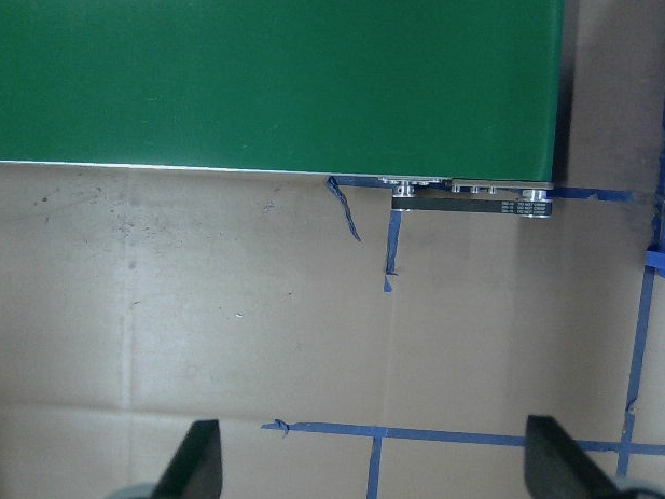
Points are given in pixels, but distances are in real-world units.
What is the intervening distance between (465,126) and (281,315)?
0.23m

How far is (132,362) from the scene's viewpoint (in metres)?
0.48

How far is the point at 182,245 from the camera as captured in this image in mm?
470

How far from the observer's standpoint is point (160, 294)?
476mm

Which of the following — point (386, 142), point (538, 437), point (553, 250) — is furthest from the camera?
point (553, 250)

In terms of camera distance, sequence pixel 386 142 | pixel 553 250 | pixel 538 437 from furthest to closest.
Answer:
pixel 553 250
pixel 386 142
pixel 538 437

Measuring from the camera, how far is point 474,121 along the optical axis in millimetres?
386

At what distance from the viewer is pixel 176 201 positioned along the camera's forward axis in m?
0.47

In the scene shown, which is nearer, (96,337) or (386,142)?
(386,142)

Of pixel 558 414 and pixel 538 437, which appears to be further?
pixel 558 414

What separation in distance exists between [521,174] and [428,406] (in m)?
0.23

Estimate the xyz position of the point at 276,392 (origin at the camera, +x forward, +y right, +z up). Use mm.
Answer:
(482, -54, -138)

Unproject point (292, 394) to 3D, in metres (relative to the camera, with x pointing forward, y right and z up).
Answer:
(0.482, -0.038, -0.140)

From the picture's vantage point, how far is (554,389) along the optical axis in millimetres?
473

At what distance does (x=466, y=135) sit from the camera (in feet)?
1.27

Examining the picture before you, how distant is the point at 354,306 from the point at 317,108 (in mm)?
186

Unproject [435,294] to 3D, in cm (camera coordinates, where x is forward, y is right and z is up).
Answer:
(46.8, 9.7, -4.2)

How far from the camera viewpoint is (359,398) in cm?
48.0

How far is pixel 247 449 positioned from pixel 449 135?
0.35m

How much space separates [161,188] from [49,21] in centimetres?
15.6

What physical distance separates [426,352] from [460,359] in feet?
0.11

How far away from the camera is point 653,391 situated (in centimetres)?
47.1

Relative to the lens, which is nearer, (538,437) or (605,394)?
(538,437)
